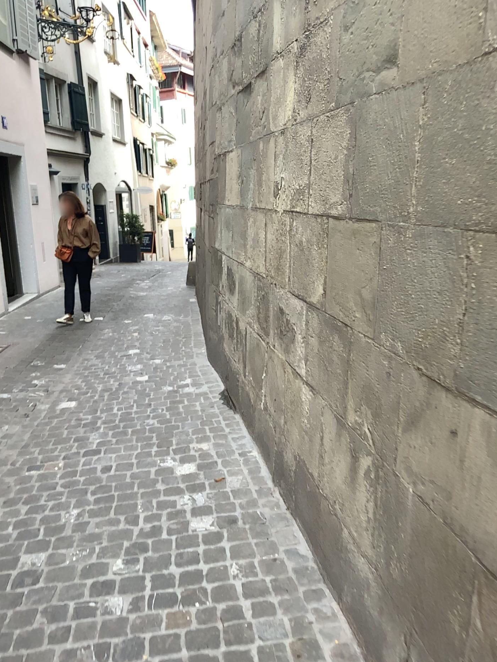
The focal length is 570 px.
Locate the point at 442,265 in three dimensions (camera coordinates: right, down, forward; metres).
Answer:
(0.45, -0.15, 1.32)

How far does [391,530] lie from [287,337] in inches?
45.9

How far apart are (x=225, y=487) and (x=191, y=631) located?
3.17ft

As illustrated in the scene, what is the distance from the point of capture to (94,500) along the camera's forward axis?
9.26ft

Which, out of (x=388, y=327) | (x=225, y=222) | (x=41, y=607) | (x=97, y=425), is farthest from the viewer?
(x=225, y=222)

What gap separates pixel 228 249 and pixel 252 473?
1616 millimetres

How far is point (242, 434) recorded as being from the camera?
3541 mm

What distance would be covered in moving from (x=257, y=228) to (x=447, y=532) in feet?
6.87

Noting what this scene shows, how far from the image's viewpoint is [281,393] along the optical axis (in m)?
2.73

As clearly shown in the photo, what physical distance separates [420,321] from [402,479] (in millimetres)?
437

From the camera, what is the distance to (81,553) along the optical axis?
7.89 ft

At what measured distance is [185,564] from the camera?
231cm

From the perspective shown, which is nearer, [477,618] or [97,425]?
[477,618]

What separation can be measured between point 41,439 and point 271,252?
192cm

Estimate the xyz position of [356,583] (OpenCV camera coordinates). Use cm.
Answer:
(36, 83, 188)

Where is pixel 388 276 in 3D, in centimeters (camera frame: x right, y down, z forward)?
(40, -15, 161)

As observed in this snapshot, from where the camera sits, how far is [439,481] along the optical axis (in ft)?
4.44

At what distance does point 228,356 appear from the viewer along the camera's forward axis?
13.5ft

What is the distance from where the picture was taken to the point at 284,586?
85.3 inches

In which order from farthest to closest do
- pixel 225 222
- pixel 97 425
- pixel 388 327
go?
1. pixel 225 222
2. pixel 97 425
3. pixel 388 327

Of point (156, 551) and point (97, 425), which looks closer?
point (156, 551)

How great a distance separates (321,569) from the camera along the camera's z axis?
2.20 meters

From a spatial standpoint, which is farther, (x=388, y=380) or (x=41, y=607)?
(x=41, y=607)
